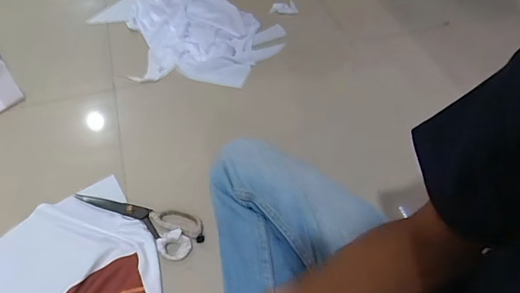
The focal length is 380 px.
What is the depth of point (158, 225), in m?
0.670
